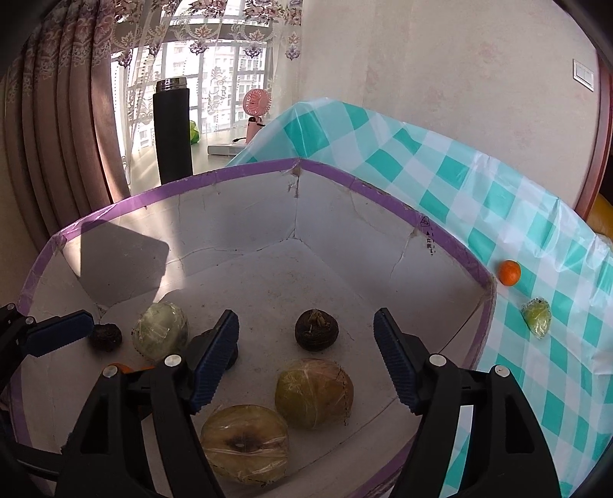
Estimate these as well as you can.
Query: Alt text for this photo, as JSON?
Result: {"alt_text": "A black gripper over a white box with a purple rim holding several round items, beside a checked tablecloth near a curtained window"}
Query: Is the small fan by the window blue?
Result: No, the fan is pink.
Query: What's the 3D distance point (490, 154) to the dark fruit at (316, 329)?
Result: 839 mm
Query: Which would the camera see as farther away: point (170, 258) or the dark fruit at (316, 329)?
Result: point (170, 258)
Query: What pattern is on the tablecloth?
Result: It has a green and white checked pattern.
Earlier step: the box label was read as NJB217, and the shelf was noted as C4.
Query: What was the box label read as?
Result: NJB217
